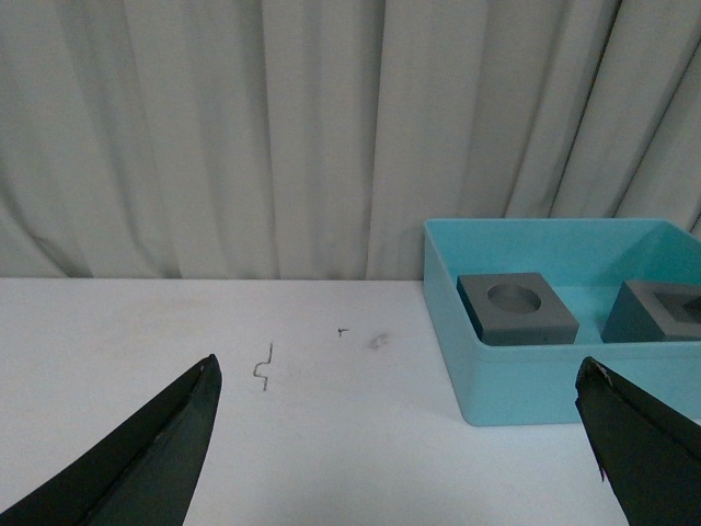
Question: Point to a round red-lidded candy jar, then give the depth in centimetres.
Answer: I can't answer that: there isn't a round red-lidded candy jar in the photo.

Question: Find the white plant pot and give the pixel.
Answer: The camera can't see the white plant pot from here.

Question: Where in the image do you see the box, and how far from the camera (in centimetres)?
Answer: <515, 384>, 35.8 cm

